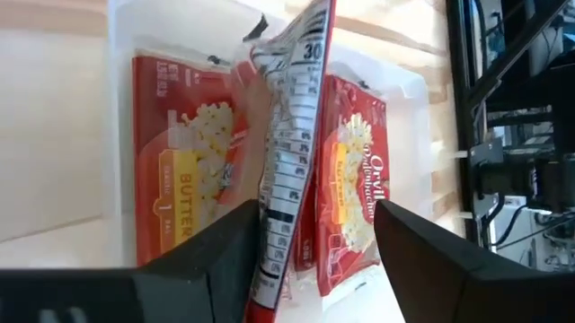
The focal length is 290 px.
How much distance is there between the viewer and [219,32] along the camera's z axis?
0.19 meters

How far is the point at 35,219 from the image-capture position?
0.434 ft

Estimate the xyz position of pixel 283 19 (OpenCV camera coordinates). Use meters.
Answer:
(-0.004, -0.115, 0.232)

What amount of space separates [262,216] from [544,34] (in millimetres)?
876

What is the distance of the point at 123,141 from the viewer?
15.4 centimetres

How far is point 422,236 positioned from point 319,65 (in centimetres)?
5.9

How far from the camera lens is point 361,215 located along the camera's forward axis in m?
0.24

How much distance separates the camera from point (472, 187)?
478 millimetres

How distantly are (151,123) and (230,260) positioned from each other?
0.11 metres

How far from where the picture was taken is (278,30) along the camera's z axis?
8.94 inches

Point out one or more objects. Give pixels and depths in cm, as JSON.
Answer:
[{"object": "popcorn bag", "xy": [289, 152], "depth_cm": 9.4}]

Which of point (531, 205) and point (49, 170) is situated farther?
point (531, 205)

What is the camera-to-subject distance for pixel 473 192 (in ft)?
1.57

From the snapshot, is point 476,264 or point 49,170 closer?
point 476,264

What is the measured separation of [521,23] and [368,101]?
647 millimetres

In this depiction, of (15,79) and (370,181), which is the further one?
(370,181)

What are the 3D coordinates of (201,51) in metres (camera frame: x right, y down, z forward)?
(-0.054, -0.069, 0.180)

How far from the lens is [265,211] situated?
3.78 inches
